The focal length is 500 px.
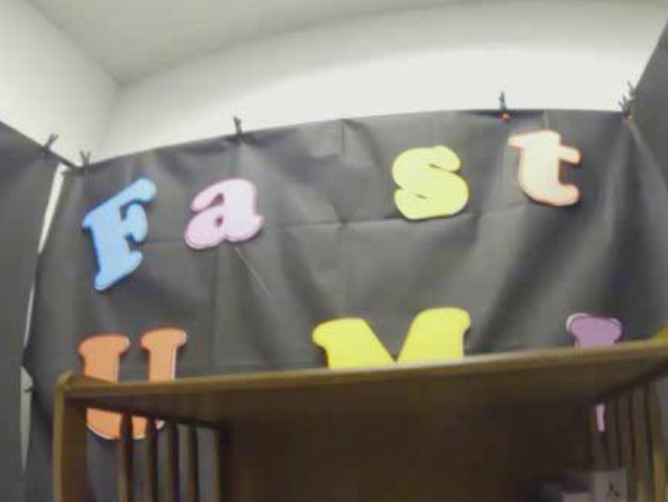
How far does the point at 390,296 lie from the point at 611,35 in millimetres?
1879

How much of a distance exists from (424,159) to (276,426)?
35.13 inches

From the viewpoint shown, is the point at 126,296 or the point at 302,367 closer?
the point at 302,367

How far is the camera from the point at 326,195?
1269mm

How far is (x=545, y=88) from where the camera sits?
5.573 feet

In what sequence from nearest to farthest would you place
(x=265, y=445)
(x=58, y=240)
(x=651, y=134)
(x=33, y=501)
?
(x=265, y=445), (x=33, y=501), (x=651, y=134), (x=58, y=240)

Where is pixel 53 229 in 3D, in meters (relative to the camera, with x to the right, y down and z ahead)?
(-0.838, -0.117, 1.341)

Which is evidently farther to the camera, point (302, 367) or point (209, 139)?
point (209, 139)

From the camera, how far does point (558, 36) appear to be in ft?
6.158

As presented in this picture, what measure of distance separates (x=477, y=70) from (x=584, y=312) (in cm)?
131.2

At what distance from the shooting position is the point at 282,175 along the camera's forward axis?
4.398ft

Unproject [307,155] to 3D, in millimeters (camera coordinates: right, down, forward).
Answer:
(-75, -309, 1373)

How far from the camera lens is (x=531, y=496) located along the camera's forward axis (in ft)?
1.704

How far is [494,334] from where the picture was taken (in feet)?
3.212

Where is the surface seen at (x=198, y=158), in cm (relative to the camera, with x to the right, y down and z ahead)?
(-40.4, -33.3, 145.3)

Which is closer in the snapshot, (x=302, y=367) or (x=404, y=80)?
(x=302, y=367)

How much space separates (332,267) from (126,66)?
7.497 feet

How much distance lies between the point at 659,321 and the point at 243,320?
0.937 meters

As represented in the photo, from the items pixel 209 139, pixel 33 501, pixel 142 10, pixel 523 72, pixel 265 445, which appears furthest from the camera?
pixel 142 10

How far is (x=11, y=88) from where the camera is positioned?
6.106 ft

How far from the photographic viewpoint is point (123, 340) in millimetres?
1129

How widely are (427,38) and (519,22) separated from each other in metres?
0.448

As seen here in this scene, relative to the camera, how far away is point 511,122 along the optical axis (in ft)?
4.379
